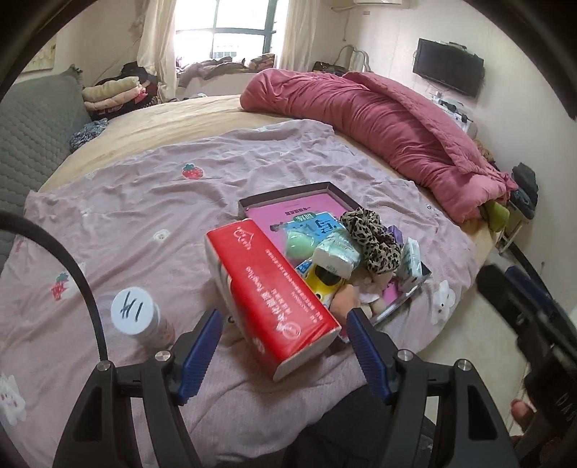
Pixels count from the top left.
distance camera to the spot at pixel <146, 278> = 29.7 centimeters.
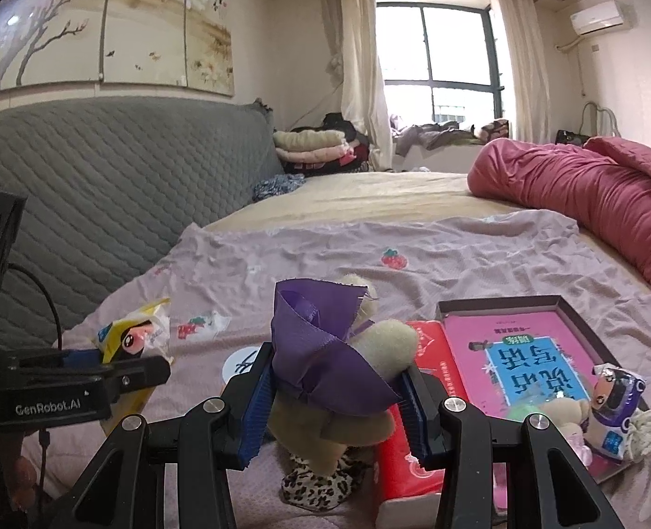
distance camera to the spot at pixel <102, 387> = 9.4 centimeters.
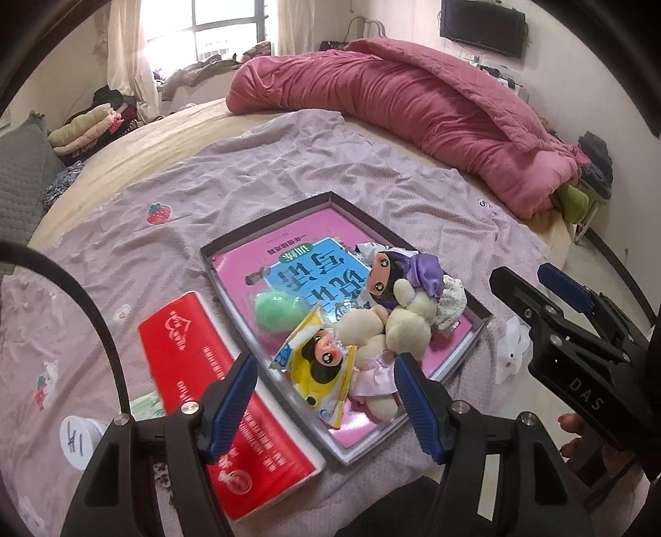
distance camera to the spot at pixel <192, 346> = 16.9 centimeters.
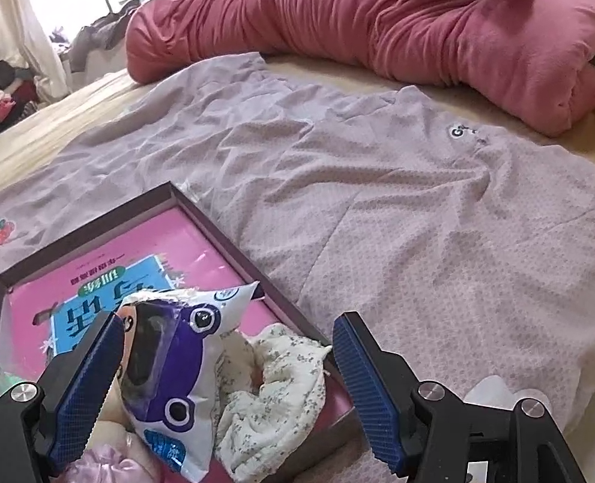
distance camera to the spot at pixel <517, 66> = 30.2 centimeters.
